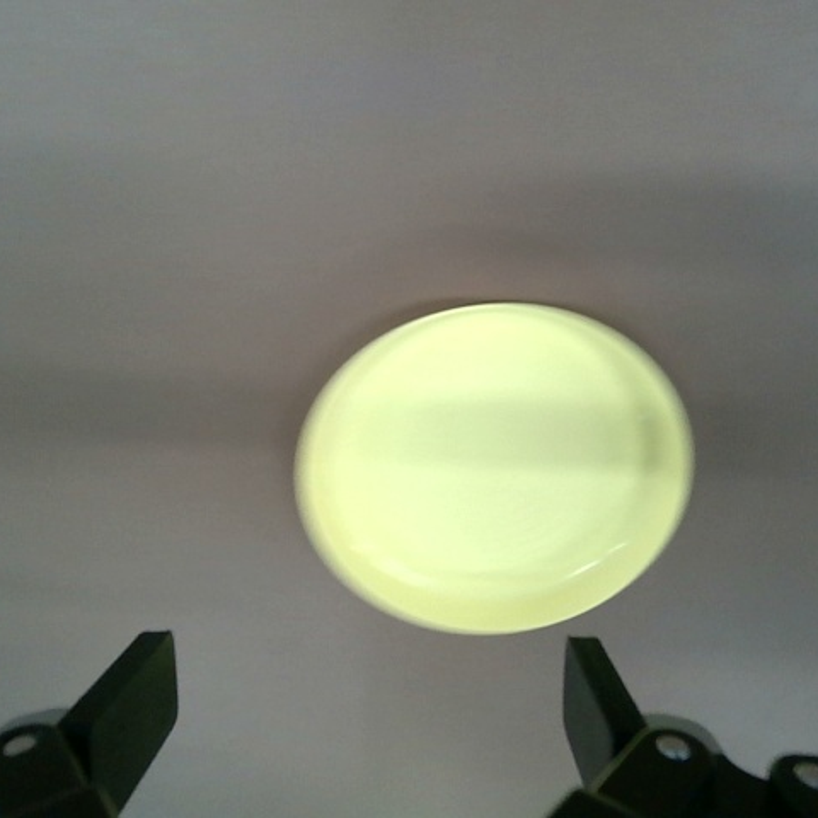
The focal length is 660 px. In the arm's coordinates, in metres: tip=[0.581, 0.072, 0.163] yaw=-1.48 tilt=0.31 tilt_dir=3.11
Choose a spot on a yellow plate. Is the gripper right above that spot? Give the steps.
Yellow plate: pixel (495, 459)
Going straight down, the gripper lands at: (408, 398)
Gap right in the picture ≈ 0.041 m
Gap up in the picture ≈ -0.032 m
Picture right, in the arm's axes = (cos(yaw), sin(yaw)) = (cos(-1.48), sin(-1.48)) = (0.091, -0.996)
Picture up, in the arm's axes = (-sin(yaw), cos(yaw)) = (0.996, 0.091)
Move = gap right × picture right + gap up × picture up = 0.041 × (0.091, -0.996) + (-0.032) × (0.996, 0.091) = (-0.028, -0.044) m
Target = tip + move = (0.581, 0.072) + (-0.028, -0.044) = (0.553, 0.028) m
Length of the move = √((-0.028)² + (-0.044)²) = 0.052 m
Lined up (within 0.02 m)? 0.052 ≥ 0.02, so no
